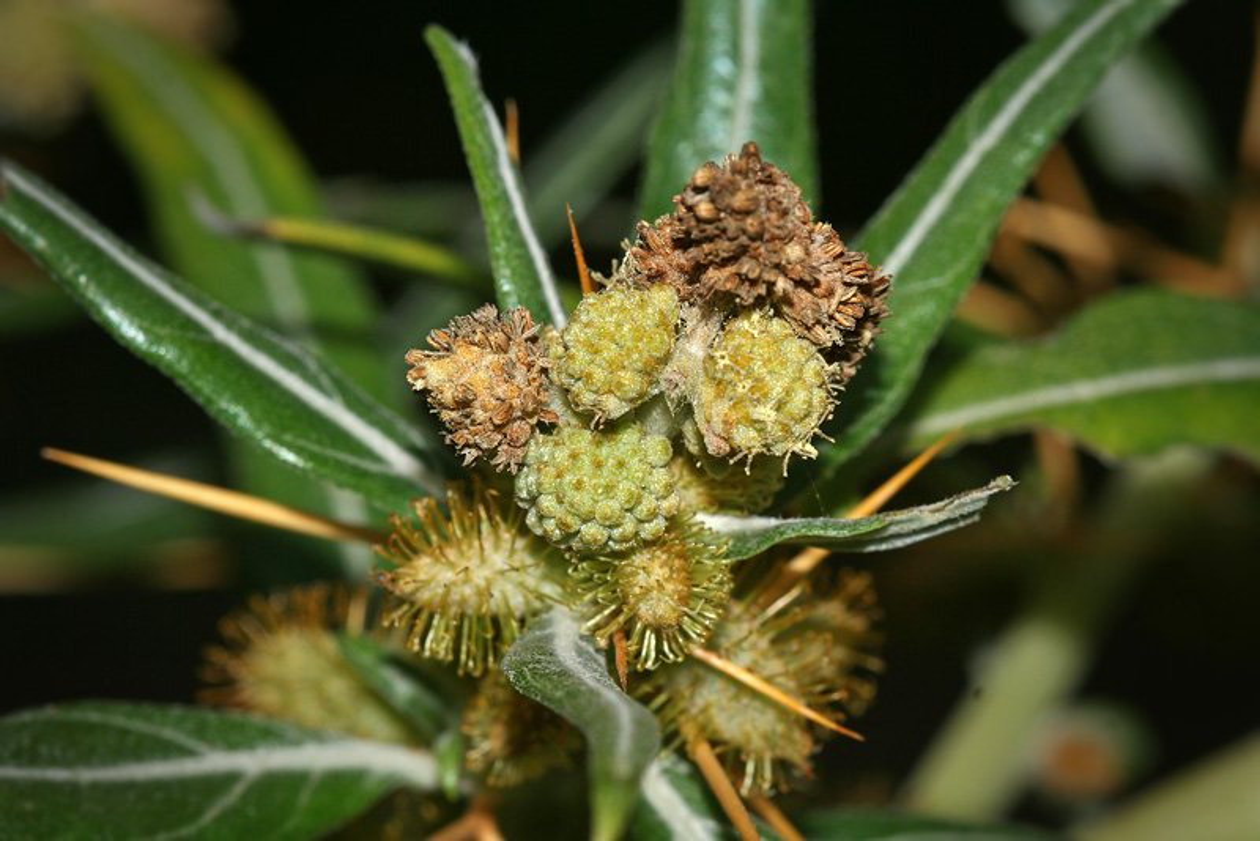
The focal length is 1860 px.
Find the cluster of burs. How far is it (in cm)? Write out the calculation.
Location: (635, 427)
Edges: (432, 654), (815, 224)
Size in the image = √((815 - 432)² + (654 - 224)²) = 576 px
True size ≈ 1.8 cm
Depth = focal length × true size / size in the image = 1860 × 1.8 / 576 = 5.8 cm
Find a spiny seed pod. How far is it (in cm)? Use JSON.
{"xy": [777, 660], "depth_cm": 6.6}
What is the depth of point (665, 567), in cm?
6.1
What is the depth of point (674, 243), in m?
0.059
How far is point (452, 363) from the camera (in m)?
0.058
